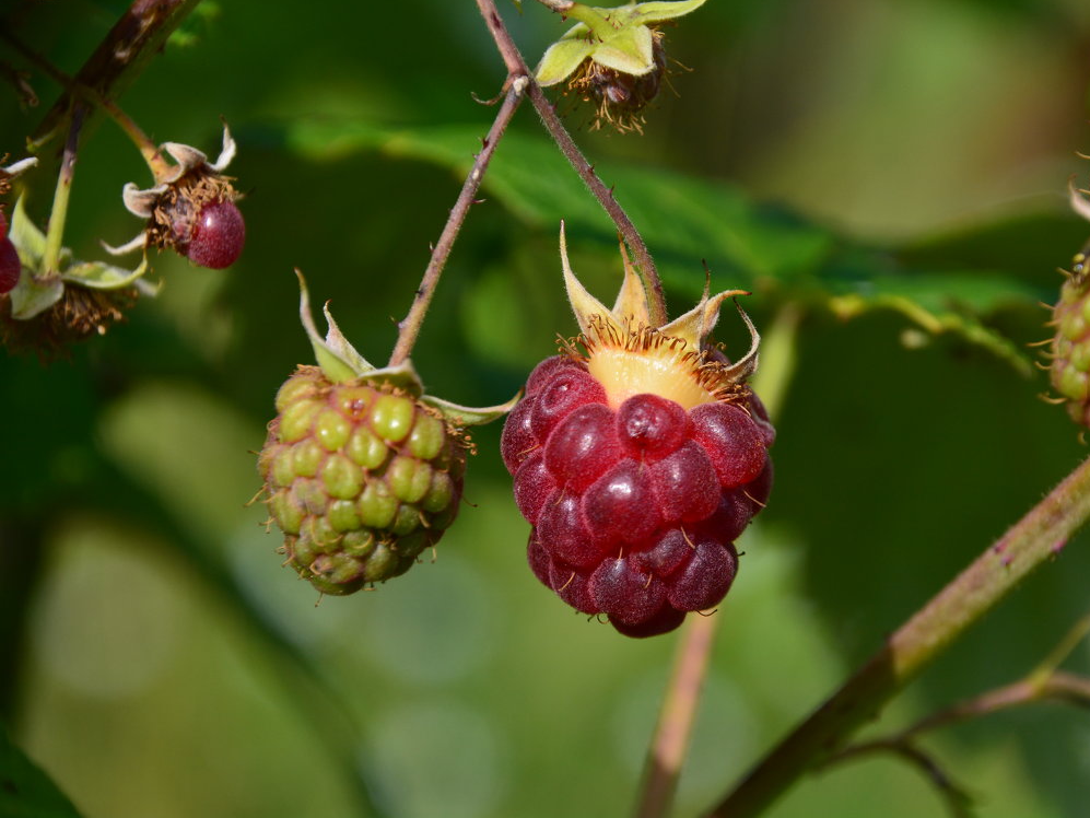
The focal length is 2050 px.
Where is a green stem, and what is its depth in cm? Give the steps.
Position in the image: (61, 198)
Edges: (47, 277), (79, 105)
Apparent size = sqrt((79 - 47)**2 + (277 - 105)**2) = 175 px
Real size ~ 1.0 cm
Distance from the camera = focal length * real size / apparent size = 2050 * 1.0 / 175 = 11.7 cm
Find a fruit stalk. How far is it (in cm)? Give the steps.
Position in the image: (455, 221)
Edges: (393, 363), (520, 74)
Apparent size = sqrt((520 - 393)**2 + (363 - 74)**2) = 316 px
Real size ~ 1.8 cm
Distance from the camera = focal length * real size / apparent size = 2050 * 1.8 / 316 = 11.7 cm
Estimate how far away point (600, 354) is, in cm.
12.3
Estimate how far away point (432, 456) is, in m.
0.12
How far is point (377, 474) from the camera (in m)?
0.12
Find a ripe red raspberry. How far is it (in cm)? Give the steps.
Position in the image: (639, 463)
Edges: (631, 266), (635, 632)
Apparent size = sqrt((635 - 631)**2 + (632 - 266)**2) = 366 px
Real size ~ 2.1 cm
Distance from the camera = focal length * real size / apparent size = 2050 * 2.1 / 366 = 11.8 cm
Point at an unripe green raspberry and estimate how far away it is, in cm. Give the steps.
Position in the image: (356, 480)
Edges: (320, 370), (381, 580)
Apparent size = sqrt((381 - 320)**2 + (580 - 370)**2) = 219 px
Real size ~ 1.3 cm
Distance from the camera = focal length * real size / apparent size = 2050 * 1.3 / 219 = 12.2 cm
